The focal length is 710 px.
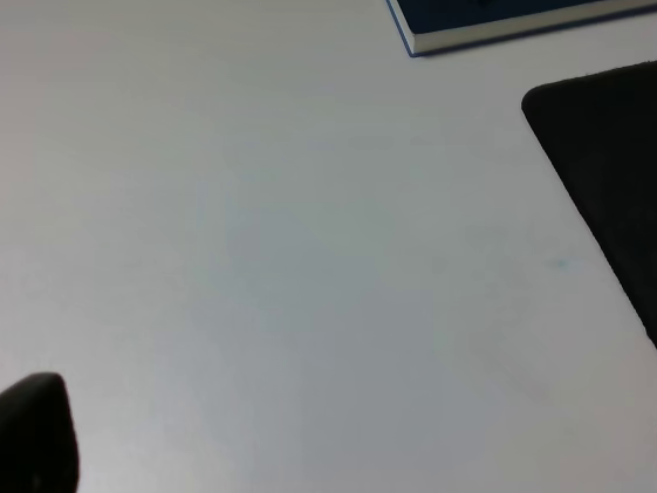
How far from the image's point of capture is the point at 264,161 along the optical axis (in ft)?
1.497

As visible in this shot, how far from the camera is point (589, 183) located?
43.5 centimetres

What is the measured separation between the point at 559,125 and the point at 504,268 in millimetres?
113

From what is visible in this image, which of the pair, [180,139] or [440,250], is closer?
[440,250]

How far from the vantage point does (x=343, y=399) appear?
0.373 meters

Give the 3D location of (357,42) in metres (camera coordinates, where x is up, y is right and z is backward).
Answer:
(0.146, 0.021, -0.509)

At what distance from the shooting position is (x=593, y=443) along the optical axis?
0.358 meters

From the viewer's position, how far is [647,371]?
376 mm

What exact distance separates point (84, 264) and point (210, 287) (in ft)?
0.252

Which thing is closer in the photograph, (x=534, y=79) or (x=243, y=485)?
(x=243, y=485)

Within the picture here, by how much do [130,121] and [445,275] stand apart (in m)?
0.233

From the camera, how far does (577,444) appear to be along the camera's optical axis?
0.357 m

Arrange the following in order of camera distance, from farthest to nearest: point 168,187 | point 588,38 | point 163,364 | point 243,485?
point 588,38 → point 168,187 → point 163,364 → point 243,485

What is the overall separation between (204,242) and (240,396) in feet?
0.325

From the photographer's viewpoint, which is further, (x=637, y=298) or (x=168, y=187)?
(x=168, y=187)

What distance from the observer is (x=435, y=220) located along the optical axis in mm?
428

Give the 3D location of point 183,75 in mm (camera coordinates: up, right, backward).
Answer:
(119, -101, -497)

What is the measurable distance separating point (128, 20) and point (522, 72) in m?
0.288

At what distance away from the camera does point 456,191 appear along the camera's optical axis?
43.9cm

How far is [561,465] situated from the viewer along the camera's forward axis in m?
0.352

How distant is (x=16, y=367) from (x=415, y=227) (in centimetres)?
23.5

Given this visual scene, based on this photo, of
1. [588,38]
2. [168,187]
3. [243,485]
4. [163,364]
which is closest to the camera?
[243,485]

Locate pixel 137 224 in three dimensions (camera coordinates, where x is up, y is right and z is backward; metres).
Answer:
(0.014, -0.116, -0.434)
